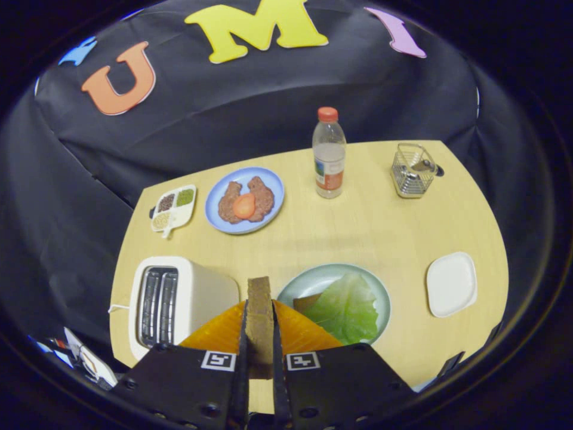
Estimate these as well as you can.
Please tell me whether the blue plate at x=245, y=200 or the bottle at x=329, y=154 is farther from the camera.
A) the bottle
B) the blue plate
B
Does the leafy greens at x=348, y=307 appear closer to the camera than the white toaster at x=175, y=301 in this picture?
A) No
B) Yes
A
How much distance separates the camera from the wooden table at x=372, y=227?
A) 0.229 metres
B) 0.387 metres
C) 0.080 metres
D) 0.135 metres
B
What's the camera's distance to the pale green plate at x=312, y=280?
A) 0.324 metres
B) 0.202 metres
A
What's the length of the vector from the leafy greens at x=348, y=307 to the blue plate at x=245, y=200?
A) 0.339 metres
B) 0.738 metres
C) 1.606 metres
A
Please determine how far apart the spot at pixel x=272, y=200 and the pale green plate at x=312, y=280 are.
A) 0.476 metres
B) 0.222 metres
B
Checking: how far is the seasoning dish at x=173, y=208 from my camera right now?
A) 0.318 metres
B) 1.154 metres
C) 0.489 metres
D) 0.751 metres
C
For the spot at pixel x=325, y=216 and the spot at pixel x=369, y=132, whose distance to the camera is larger?
A) the spot at pixel x=369, y=132
B) the spot at pixel x=325, y=216
A
